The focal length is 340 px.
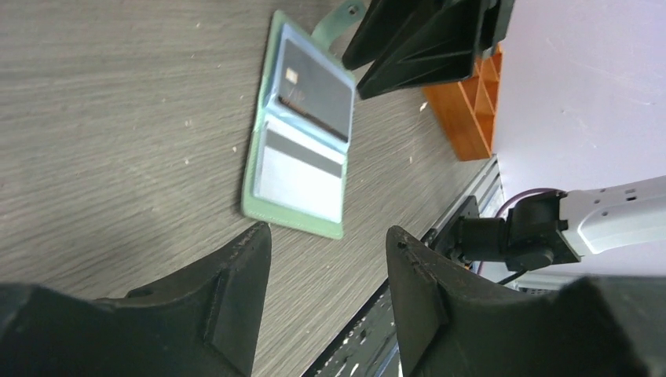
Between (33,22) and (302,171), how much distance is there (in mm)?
165

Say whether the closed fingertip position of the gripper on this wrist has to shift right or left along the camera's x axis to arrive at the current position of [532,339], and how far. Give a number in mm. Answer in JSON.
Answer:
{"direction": "right", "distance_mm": 29}

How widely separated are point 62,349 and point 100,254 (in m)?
0.146

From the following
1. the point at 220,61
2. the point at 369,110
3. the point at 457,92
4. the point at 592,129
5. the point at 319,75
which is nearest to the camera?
the point at 220,61

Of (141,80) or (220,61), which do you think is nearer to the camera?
(141,80)

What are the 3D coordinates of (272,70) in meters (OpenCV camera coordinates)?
(-0.044, -0.088, 0.248)

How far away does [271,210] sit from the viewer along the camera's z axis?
0.764 feet

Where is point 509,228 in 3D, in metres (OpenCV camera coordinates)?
(0.232, 0.049, 0.443)

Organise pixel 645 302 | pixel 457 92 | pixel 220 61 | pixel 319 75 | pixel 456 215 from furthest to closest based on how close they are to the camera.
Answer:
pixel 456 215 → pixel 457 92 → pixel 319 75 → pixel 220 61 → pixel 645 302

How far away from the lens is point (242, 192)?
0.725ft

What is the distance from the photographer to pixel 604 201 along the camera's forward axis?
36.9 cm

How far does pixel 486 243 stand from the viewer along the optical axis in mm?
455

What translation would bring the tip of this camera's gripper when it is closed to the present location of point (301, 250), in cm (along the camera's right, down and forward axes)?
(-2.2, 2.8, 11.1)

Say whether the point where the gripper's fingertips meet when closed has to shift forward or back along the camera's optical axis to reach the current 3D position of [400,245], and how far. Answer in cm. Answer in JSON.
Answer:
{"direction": "back", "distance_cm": 3.6}

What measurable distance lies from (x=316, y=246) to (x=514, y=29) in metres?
0.600

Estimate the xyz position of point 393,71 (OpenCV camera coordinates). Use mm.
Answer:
(42, -82, 234)

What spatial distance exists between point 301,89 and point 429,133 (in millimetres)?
257

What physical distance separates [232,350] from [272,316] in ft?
0.508

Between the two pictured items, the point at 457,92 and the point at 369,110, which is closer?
the point at 369,110

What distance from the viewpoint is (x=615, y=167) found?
61.5 cm

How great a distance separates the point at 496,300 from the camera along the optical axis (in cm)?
6.2

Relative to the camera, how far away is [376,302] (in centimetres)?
33.4

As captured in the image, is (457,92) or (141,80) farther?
(457,92)

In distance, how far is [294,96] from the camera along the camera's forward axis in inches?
9.96

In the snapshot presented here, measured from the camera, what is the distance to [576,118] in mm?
621

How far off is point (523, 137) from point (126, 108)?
71.3 centimetres

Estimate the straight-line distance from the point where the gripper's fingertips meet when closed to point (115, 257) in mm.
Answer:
105
